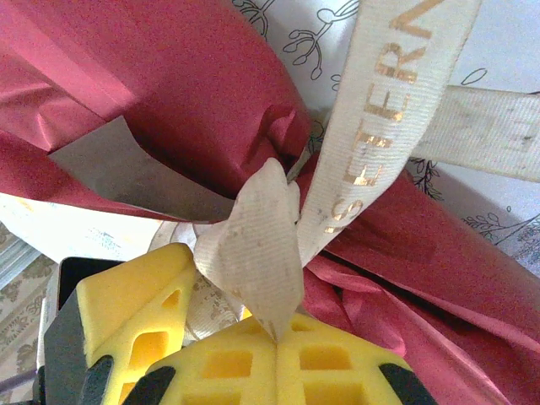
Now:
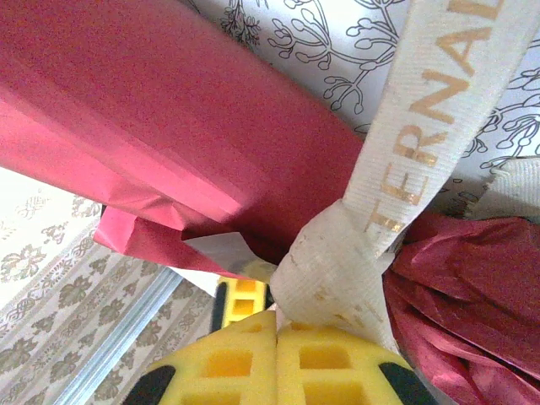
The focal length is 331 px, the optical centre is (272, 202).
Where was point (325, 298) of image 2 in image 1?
moved
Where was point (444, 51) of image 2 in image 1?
out of view
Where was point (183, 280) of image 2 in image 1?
[40, 256]
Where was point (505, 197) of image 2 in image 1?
hidden
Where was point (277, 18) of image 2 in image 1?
out of view
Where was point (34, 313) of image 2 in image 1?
out of view
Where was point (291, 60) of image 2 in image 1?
out of view
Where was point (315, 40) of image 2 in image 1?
out of view
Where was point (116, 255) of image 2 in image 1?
out of view
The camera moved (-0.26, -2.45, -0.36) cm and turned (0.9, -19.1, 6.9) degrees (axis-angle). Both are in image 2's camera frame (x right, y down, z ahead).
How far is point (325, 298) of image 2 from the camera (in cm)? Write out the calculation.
Same point in image 1: it moved, so can't triangulate
Depth by eye ≈ 7.5 cm
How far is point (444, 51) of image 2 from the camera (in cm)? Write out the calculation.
Same point in image 1: out of view, so can't triangulate
Depth by eye ≈ 5.9 cm
